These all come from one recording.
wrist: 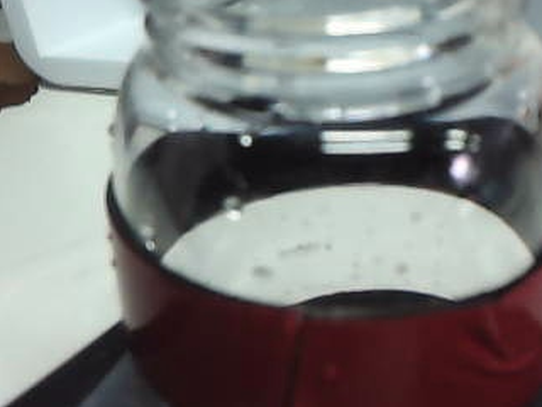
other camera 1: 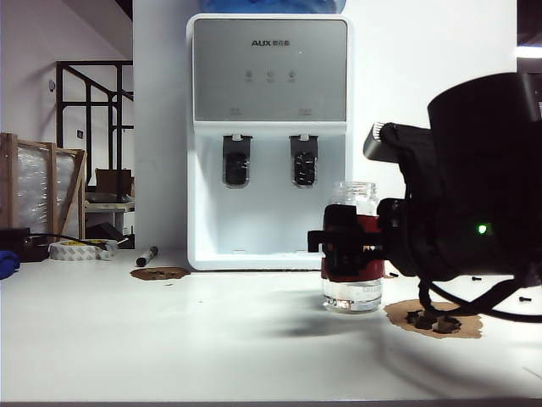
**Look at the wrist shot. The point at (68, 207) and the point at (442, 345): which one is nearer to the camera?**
the point at (442, 345)

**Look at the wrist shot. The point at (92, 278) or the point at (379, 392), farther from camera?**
the point at (92, 278)

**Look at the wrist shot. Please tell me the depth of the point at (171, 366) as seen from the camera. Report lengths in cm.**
~8.3 centimeters

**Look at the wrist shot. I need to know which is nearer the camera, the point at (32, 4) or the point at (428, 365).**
the point at (428, 365)

